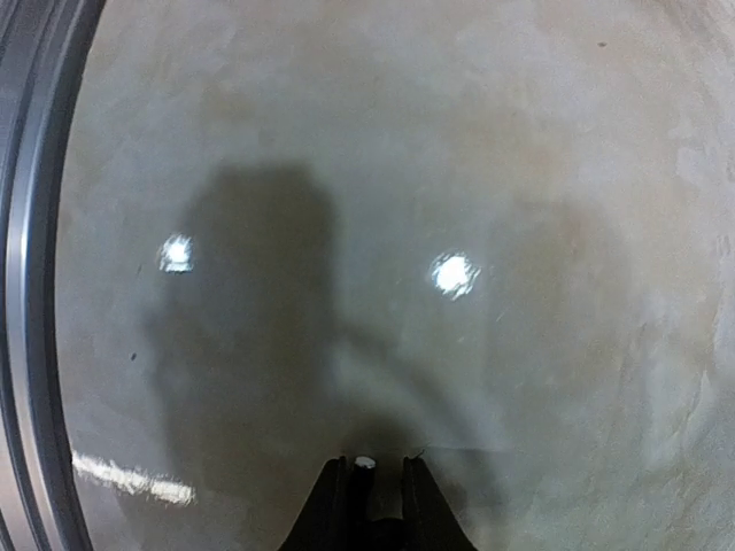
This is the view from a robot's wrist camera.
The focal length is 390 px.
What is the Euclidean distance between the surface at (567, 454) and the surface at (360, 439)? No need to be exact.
0.06 m.
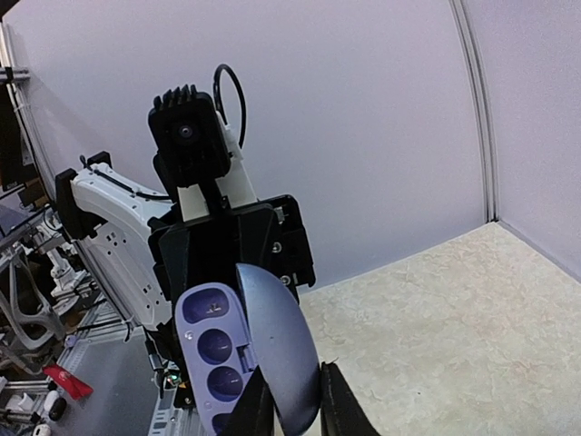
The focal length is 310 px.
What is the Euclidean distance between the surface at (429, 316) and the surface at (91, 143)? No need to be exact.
0.78 m.
